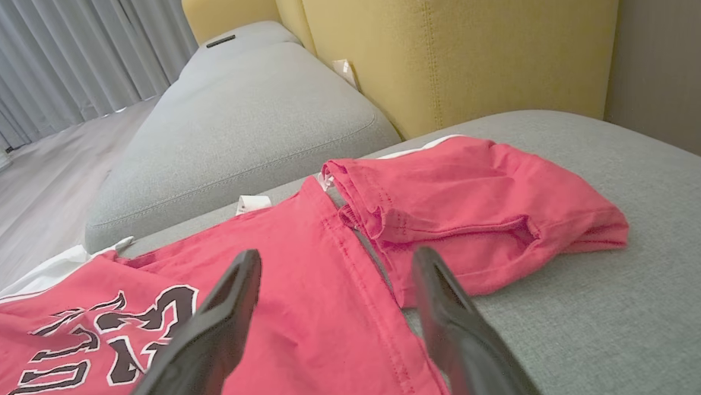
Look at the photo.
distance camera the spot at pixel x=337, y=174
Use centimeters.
I'd say 27.8 centimeters.

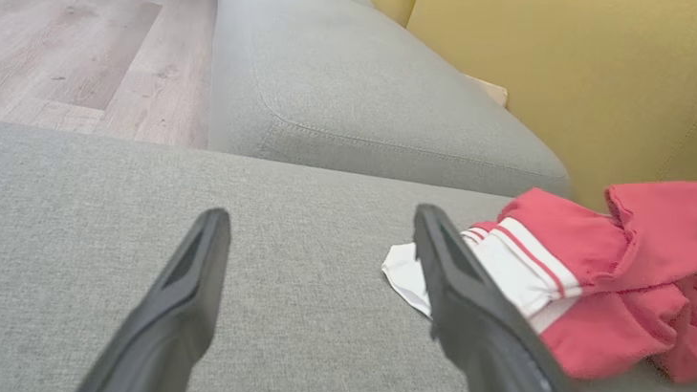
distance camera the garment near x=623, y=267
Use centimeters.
I'd say 26.8 centimeters.

